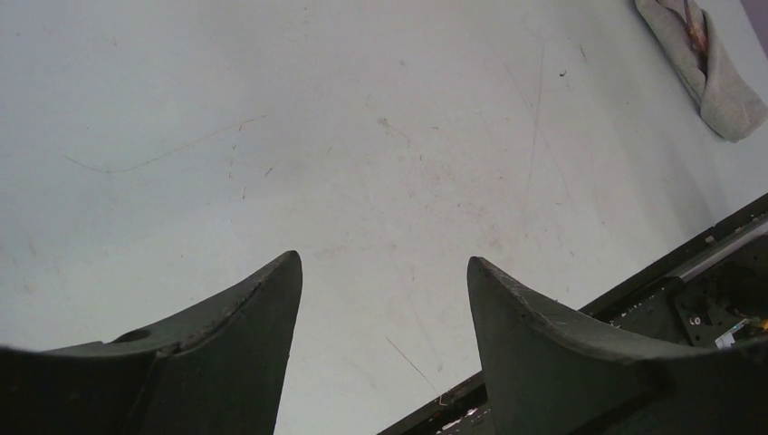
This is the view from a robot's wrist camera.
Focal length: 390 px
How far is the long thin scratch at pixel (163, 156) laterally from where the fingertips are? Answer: Left by 19.2 cm.
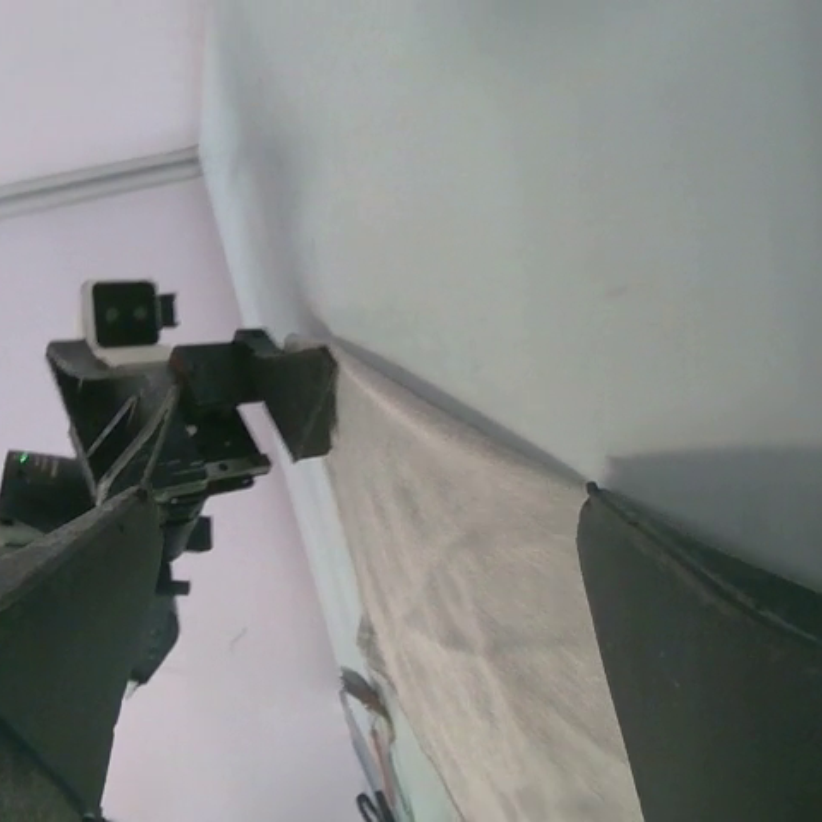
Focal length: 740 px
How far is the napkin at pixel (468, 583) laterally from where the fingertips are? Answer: Right by 3.2 cm.
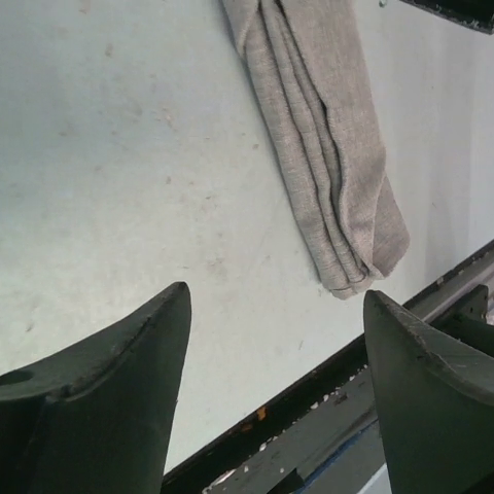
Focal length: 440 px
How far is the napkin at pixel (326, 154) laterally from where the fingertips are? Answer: Right by 3.0 cm.
